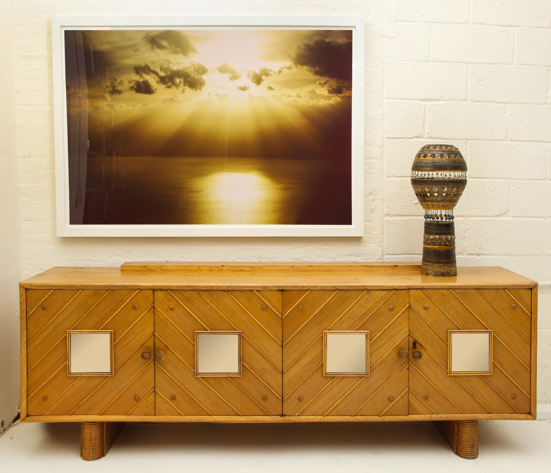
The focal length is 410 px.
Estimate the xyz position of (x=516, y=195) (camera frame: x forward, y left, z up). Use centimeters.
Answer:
(199, -116, 20)

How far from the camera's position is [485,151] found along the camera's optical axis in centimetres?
197

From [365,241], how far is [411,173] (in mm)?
407

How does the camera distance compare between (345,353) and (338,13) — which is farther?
(338,13)

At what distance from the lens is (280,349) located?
63.7 inches

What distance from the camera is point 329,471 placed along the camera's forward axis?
160 cm

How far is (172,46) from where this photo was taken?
75.3 inches

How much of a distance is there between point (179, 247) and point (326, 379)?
0.91 meters

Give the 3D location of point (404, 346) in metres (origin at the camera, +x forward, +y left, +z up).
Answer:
(1.62, -0.51, -0.43)

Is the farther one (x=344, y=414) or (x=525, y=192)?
(x=525, y=192)

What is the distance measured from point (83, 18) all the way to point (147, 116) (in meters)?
0.52

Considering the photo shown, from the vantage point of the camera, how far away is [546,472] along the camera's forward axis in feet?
5.25

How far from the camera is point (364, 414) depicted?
1635 millimetres

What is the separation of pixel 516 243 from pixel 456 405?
865 millimetres

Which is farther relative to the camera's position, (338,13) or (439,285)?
(338,13)

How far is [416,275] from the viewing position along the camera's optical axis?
69.8 inches

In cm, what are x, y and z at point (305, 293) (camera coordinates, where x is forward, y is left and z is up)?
(161, -12, -22)

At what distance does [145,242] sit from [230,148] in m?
0.61

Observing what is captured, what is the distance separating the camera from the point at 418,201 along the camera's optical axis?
6.03ft

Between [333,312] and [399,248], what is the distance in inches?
23.2

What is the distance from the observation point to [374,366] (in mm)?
1627
